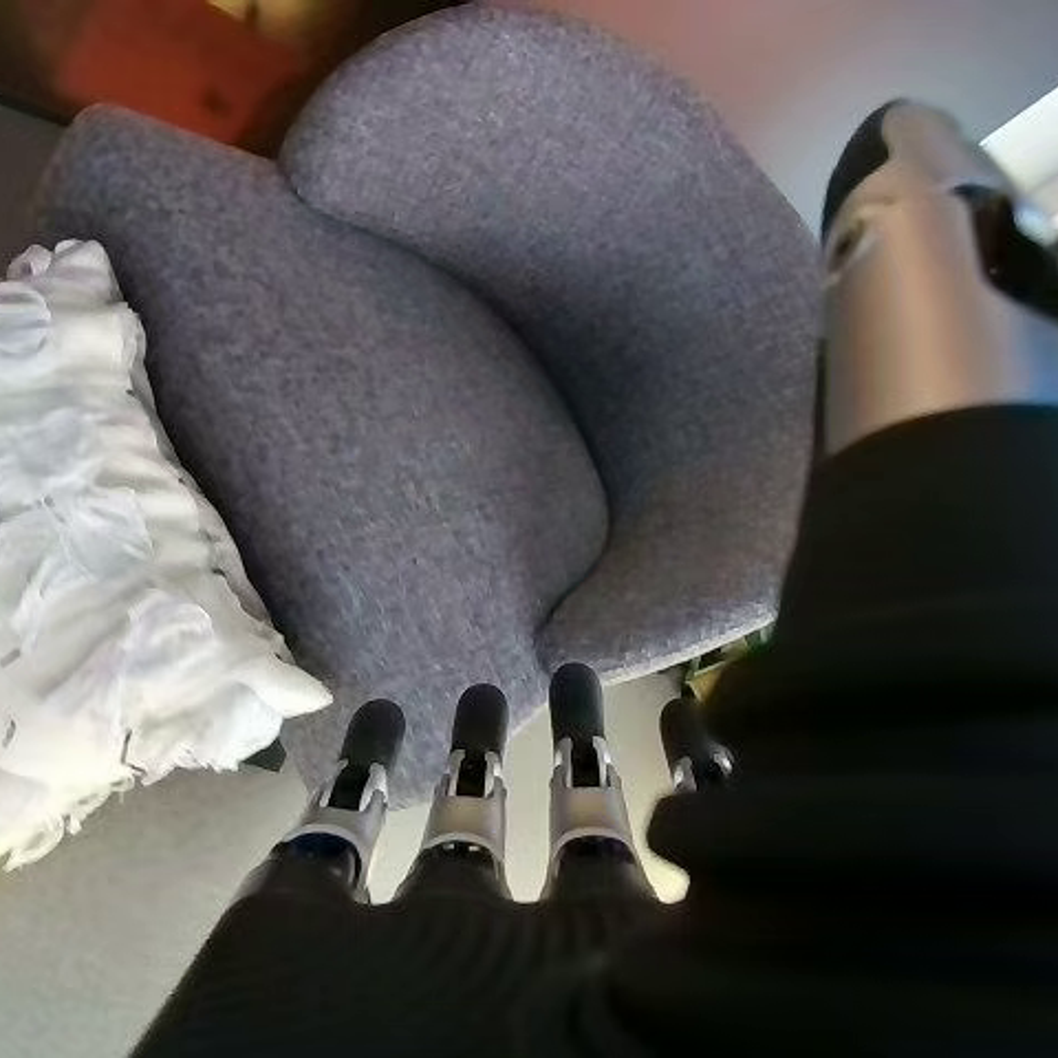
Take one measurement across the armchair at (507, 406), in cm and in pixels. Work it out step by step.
Physical size ~ 60.9 cm
Edge pixels: (345, 67), (637, 675)
Apparent size = sqrt((637 - 345)**2 + (675 - 67)**2) = 674 px
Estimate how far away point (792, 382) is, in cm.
80.8
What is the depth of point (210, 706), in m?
0.42
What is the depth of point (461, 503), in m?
0.61
